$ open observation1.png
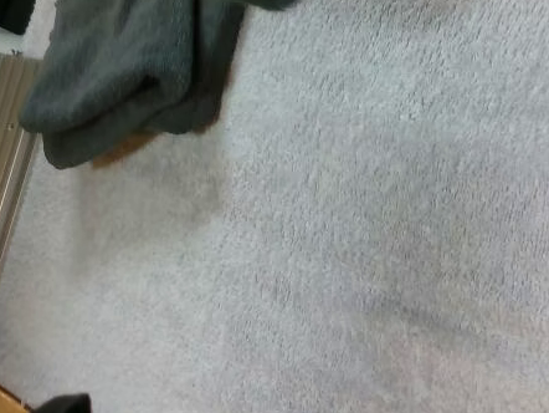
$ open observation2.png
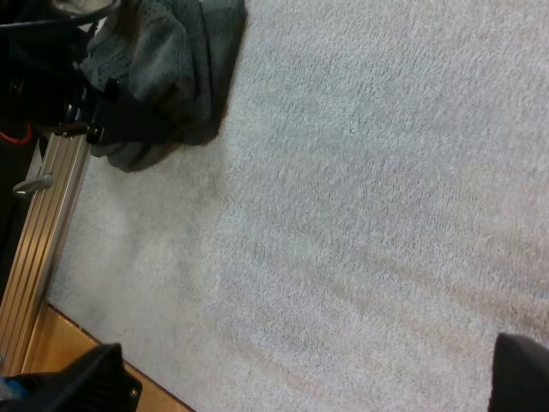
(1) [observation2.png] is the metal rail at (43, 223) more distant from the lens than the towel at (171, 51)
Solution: Yep
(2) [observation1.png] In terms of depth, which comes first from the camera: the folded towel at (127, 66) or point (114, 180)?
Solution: The folded towel at (127, 66)
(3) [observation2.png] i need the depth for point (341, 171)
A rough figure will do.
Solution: Roughly 16 inches
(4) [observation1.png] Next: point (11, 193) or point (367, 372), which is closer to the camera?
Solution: Point (367, 372)
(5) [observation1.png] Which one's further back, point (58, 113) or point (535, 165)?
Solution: Point (58, 113)
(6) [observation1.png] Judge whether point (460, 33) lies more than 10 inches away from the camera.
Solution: Yep
